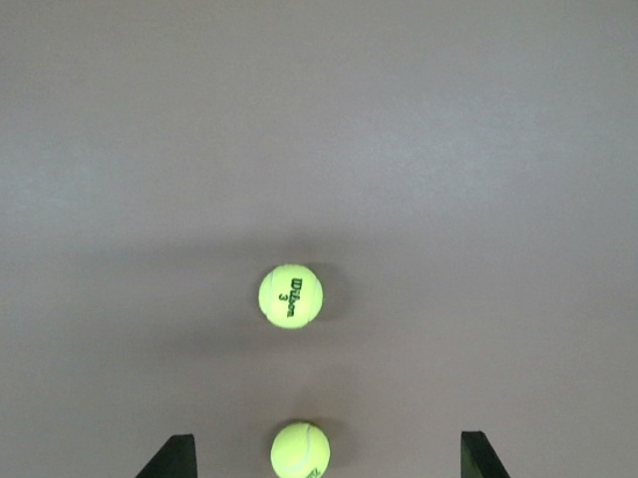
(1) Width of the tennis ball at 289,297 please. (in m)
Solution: 0.066
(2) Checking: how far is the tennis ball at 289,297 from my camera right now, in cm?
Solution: 45.6
